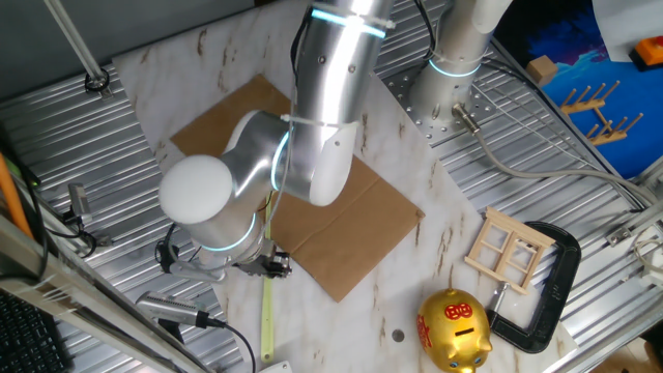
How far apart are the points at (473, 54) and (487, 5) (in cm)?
14.9
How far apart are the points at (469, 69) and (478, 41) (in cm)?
8.7
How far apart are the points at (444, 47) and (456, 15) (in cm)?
8.2
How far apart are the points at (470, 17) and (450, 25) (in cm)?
6.0
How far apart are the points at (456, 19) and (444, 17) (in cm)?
4.1
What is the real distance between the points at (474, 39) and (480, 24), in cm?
4.7
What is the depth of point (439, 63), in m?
1.066
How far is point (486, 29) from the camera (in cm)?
96.5
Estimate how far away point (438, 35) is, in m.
1.023
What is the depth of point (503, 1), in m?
0.910
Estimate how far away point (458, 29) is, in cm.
97.1
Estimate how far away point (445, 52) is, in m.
1.030
